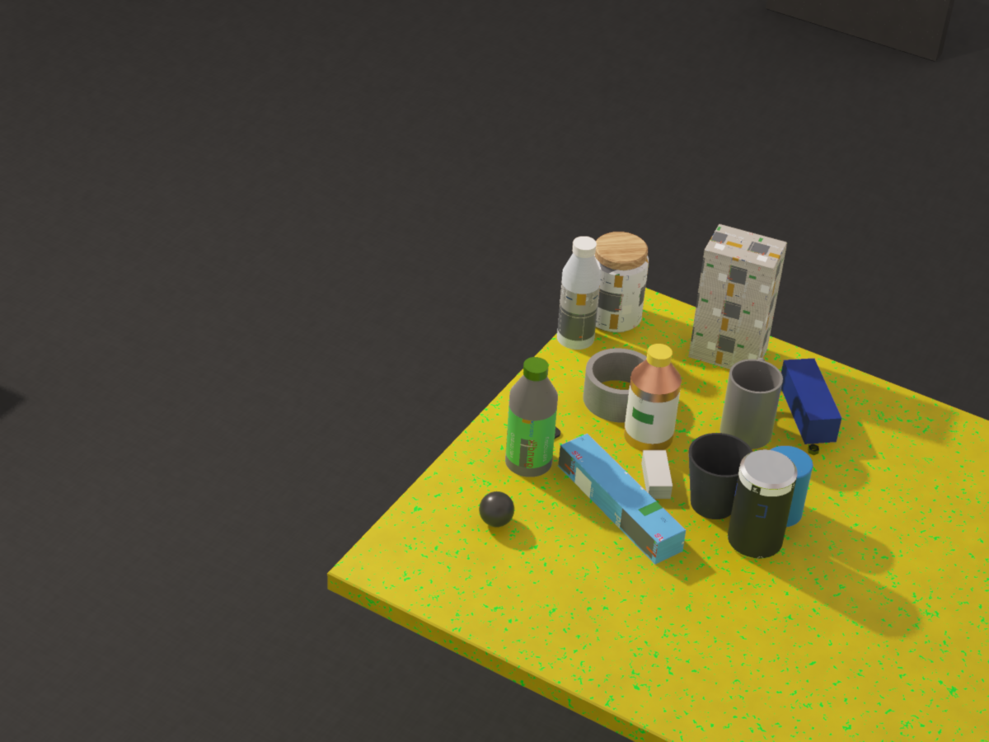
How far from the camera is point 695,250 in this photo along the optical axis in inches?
145.56

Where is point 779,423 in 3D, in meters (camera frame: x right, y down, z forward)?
(0.368, 0.068, 2.277)

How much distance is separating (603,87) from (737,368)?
2.079m

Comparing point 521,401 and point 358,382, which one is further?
point 358,382

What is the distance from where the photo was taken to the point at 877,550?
6.912 feet

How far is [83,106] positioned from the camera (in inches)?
158.27

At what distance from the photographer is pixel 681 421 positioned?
2.270 m

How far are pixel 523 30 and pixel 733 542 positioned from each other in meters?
2.534

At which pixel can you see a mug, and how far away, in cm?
(752, 401), 218.6 cm

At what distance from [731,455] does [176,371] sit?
4.851 ft

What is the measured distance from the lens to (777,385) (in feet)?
7.270

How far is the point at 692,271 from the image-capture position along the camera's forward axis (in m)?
3.638

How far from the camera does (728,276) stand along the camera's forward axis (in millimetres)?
2268

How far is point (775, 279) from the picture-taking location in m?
2.273

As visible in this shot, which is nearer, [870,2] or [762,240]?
[762,240]

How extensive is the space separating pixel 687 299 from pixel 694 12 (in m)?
1.217

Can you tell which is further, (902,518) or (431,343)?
(431,343)

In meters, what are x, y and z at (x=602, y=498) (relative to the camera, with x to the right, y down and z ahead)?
(0.130, 0.154, 2.126)

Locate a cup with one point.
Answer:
(714, 473)
